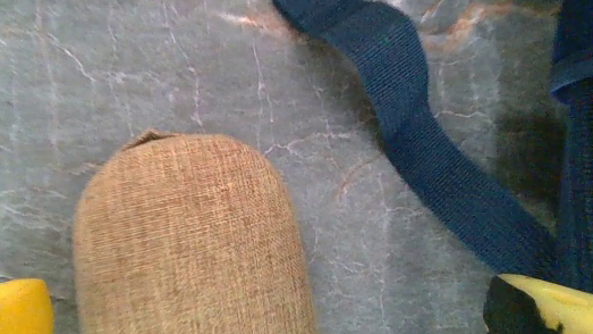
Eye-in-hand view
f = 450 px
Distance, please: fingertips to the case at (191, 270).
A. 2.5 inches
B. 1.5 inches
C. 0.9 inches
C.
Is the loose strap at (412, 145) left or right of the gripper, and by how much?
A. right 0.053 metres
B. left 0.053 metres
A.
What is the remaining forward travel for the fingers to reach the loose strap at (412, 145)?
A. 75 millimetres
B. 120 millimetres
A.
